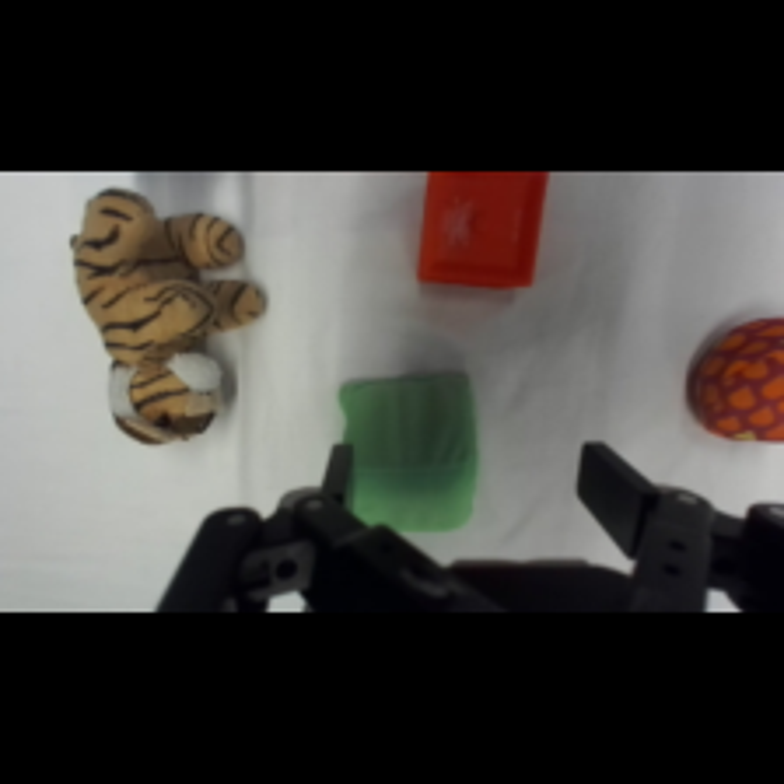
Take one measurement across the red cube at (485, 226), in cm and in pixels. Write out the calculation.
True size ≈ 5.3 cm
Opposite edges: (425, 221), (537, 232)
Size in the image = √((537 − 425)² + (232 − 221)²) = 113 px
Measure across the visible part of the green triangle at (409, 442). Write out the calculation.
True size ≈ 9.1 cm
Opposite edges: (405, 377), (416, 531)
Size in the image = √((416 − 405)² + (531 − 377)²) = 154 px
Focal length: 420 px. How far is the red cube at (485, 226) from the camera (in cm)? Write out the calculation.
Depth = focal length × true size ÷ size in the image = 420 × 5.3 ÷ 113 = 19.7 cm
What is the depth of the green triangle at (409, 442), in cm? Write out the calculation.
Depth = focal length × true size ÷ size in the image = 420 × 9.1 ÷ 154 = 24.8 cm
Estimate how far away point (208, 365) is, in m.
0.244
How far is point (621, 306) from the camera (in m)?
0.254
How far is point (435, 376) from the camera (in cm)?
26.7
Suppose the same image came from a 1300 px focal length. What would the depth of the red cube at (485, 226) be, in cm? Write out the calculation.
Depth = focal length × true size ÷ size in the image = 1300 × 5.3 ÷ 113 = 61.0 cm
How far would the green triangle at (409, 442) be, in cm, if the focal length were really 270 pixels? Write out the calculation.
Depth = focal length × true size ÷ size in the image = 270 × 9.1 ÷ 154 = 16.0 cm
